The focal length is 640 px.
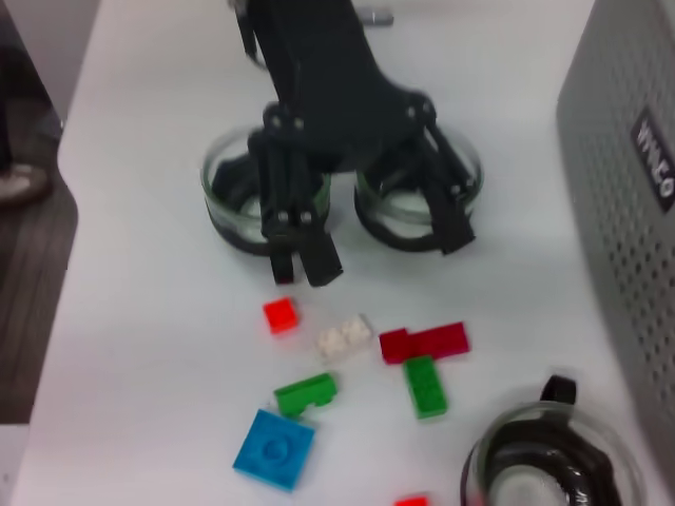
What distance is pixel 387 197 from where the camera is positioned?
0.41 m

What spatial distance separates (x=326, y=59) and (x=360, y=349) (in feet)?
0.54

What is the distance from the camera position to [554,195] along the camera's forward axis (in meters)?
0.44

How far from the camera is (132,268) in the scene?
395 mm

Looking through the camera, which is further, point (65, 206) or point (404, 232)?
point (65, 206)

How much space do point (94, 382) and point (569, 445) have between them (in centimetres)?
25.1

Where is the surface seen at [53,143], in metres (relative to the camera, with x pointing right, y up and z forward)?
(-0.645, 0.249, 1.431)

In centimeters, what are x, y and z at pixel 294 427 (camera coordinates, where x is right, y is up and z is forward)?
(-2.5, -8.8, 33.0)

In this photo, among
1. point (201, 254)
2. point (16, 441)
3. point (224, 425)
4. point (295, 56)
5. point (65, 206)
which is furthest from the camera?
point (65, 206)

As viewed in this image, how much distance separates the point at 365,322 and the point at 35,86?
4.619ft

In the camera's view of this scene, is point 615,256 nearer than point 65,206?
Yes

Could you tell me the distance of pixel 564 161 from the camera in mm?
427

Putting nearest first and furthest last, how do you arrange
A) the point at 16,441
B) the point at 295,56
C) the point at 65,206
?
the point at 295,56, the point at 16,441, the point at 65,206

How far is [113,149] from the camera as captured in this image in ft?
1.47

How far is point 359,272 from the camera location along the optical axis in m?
0.40

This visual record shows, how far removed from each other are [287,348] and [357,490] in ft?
0.29

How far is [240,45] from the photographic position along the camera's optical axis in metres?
0.51

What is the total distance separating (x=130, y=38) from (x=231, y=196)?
20.2cm

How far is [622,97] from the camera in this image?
1.128 ft

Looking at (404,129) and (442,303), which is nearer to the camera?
(404,129)

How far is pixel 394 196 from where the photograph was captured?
408 millimetres

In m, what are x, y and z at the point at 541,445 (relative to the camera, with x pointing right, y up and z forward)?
(0.099, -0.095, 0.322)

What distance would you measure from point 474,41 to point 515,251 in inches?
8.07
